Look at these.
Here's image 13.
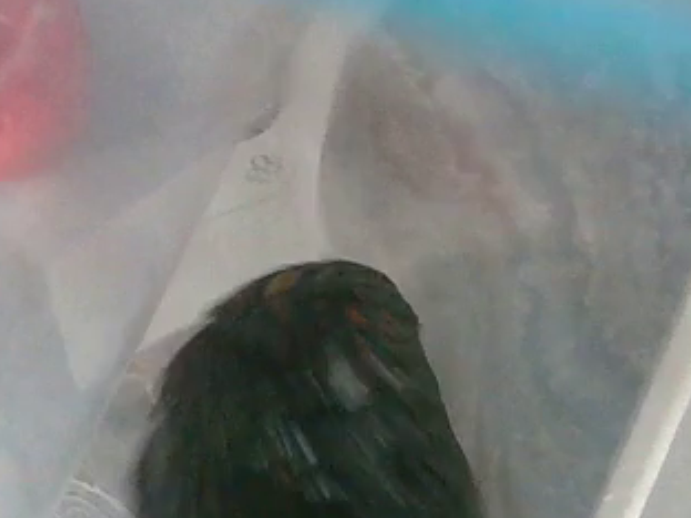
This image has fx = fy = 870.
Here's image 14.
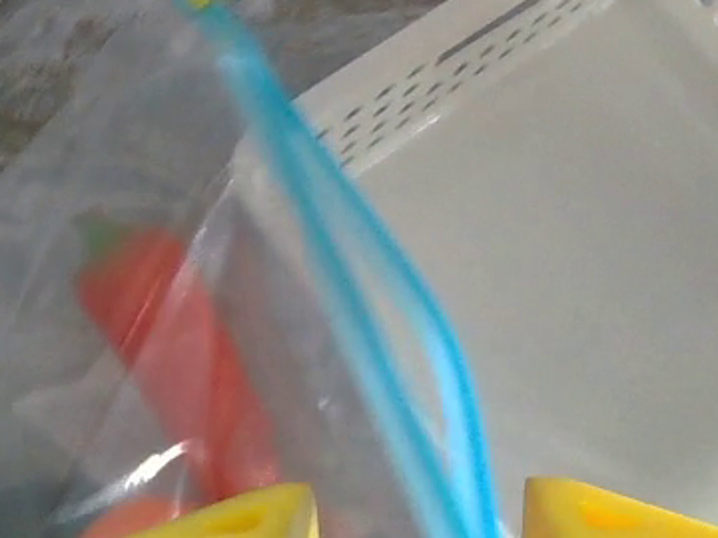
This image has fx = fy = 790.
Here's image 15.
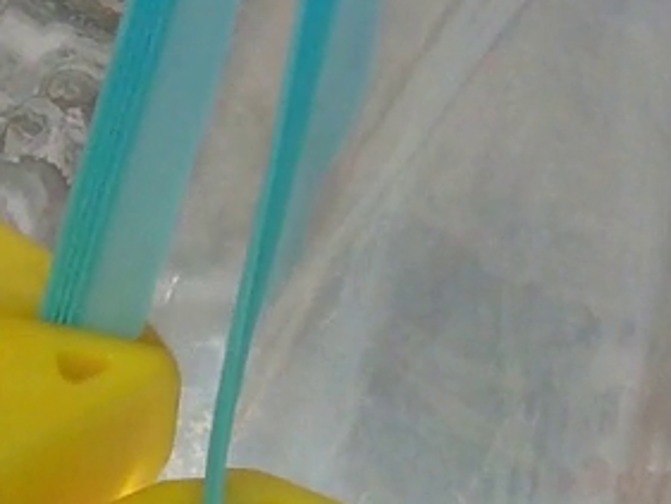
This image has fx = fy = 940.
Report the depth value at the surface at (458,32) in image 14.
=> 28.3 cm
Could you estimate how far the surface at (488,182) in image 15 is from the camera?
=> 25.4 cm
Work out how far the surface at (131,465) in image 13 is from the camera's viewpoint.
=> 24.9 cm
